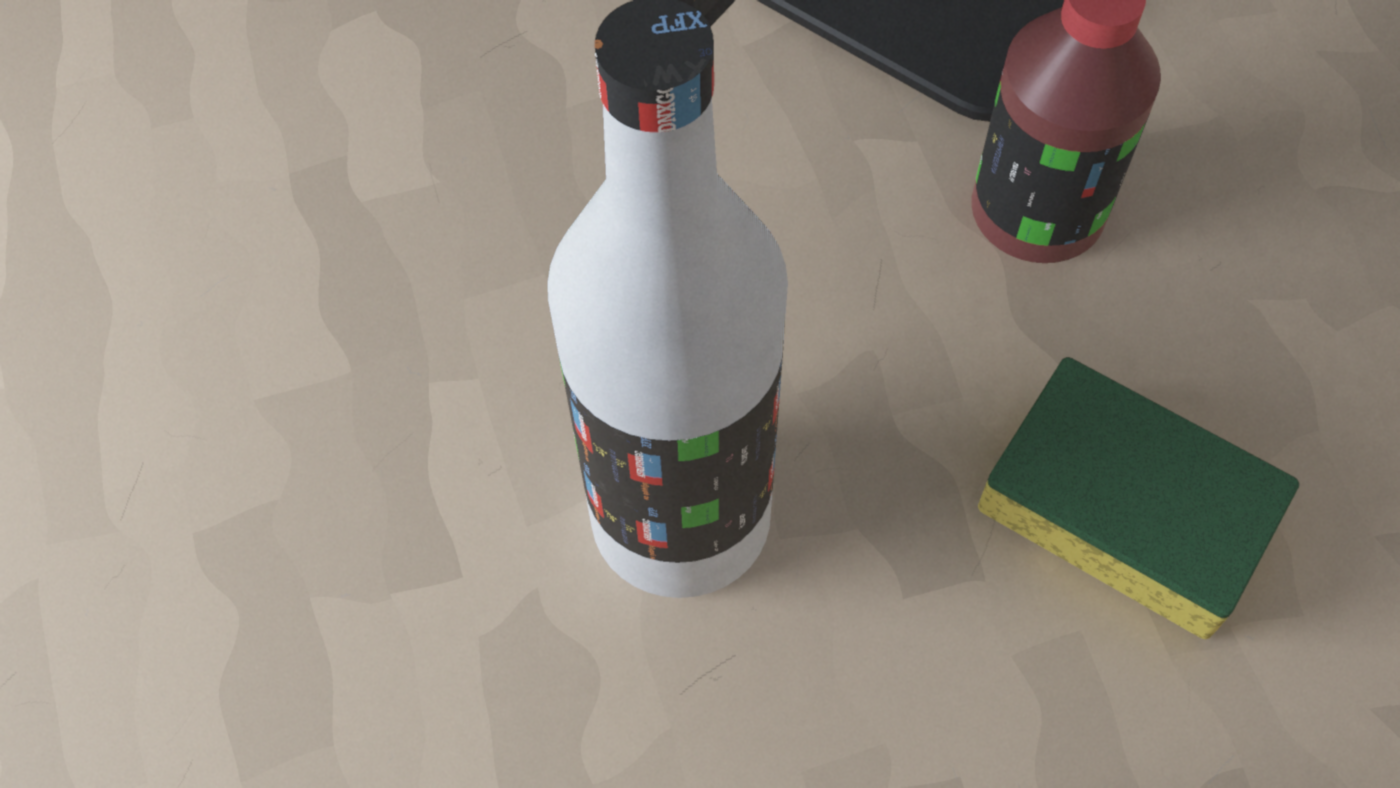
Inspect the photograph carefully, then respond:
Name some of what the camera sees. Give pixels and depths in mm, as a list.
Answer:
- bottle (669,321): 457 mm

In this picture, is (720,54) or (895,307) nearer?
(895,307)

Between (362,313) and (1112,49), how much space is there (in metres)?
0.34

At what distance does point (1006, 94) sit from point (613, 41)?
295mm

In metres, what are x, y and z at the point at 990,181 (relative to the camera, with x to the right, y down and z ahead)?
(0.129, -0.094, 0.687)

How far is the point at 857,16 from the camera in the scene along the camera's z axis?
766 millimetres

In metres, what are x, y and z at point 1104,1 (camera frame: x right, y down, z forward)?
(0.156, -0.151, 0.597)

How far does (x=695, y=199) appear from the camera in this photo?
0.43 m

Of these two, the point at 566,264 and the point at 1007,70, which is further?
the point at 1007,70

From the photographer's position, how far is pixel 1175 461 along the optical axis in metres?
0.63

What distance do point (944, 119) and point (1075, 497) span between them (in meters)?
0.22

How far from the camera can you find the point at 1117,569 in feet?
2.04

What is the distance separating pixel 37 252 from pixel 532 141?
9.25 inches

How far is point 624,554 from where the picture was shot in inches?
24.16

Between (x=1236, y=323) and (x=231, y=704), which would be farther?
(x=1236, y=323)

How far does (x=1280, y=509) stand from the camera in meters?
0.62

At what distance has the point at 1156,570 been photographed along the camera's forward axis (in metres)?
0.61

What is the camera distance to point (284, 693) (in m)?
0.62
